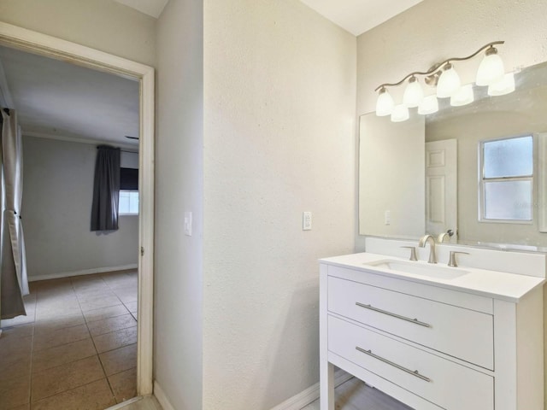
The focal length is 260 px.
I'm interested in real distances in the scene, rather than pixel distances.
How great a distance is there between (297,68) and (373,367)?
1660mm

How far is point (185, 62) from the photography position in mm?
1383

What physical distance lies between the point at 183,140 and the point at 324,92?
974 millimetres

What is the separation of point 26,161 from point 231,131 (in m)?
4.99

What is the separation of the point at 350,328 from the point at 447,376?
0.42 m

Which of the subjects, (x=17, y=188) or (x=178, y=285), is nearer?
(x=178, y=285)

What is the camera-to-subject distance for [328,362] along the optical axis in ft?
4.68

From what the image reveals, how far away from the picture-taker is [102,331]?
8.79 ft

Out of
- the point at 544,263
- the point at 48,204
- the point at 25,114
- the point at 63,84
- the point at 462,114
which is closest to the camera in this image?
the point at 544,263

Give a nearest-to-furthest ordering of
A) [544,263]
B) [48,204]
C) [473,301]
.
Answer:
[473,301]
[544,263]
[48,204]

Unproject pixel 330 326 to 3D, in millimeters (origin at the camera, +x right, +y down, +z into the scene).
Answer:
(308, 659, 1418)

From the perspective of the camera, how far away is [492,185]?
1364 millimetres

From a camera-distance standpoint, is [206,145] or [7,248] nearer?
[206,145]

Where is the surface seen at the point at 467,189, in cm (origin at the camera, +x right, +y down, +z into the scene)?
(108, -9, 145)

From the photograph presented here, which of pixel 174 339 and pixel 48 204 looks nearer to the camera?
pixel 174 339

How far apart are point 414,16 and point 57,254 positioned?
598cm

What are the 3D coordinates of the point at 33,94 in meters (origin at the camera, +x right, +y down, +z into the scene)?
(-2.66, -1.23, 2.90)

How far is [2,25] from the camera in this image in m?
1.29

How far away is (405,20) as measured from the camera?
168 centimetres

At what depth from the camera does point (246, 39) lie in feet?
4.47

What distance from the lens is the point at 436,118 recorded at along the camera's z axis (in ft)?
5.16

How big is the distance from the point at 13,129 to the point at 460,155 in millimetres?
4073

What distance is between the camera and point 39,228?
177 inches
